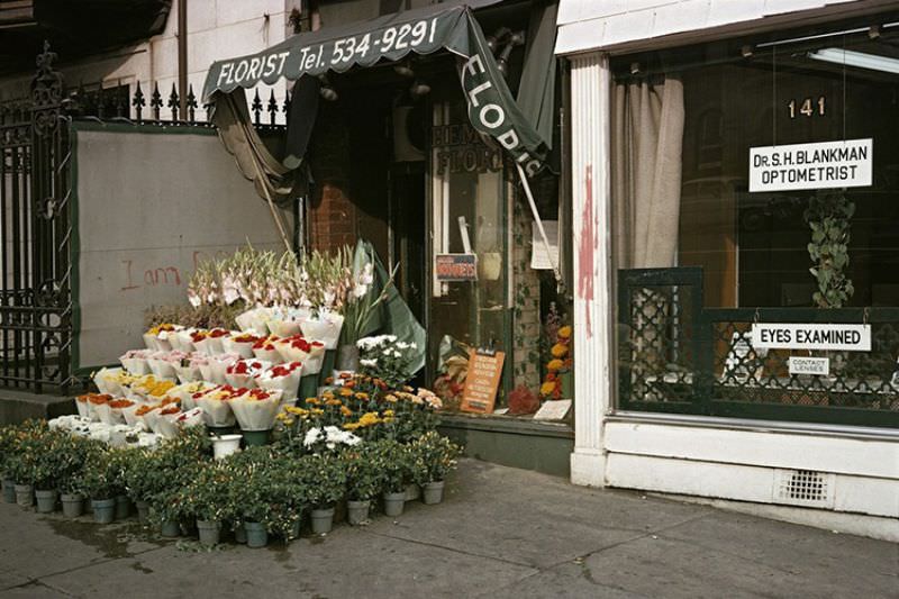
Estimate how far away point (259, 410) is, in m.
7.512
